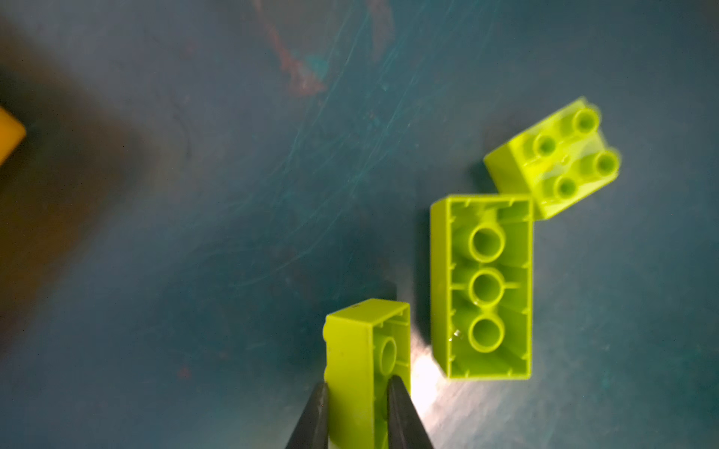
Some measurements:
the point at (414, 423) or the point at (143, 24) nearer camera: the point at (414, 423)
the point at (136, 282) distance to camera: 11.3 centimeters
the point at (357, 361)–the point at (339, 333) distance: 1.0 centimeters
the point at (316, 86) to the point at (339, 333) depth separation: 2.7 centimeters
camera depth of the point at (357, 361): 8.1 centimeters
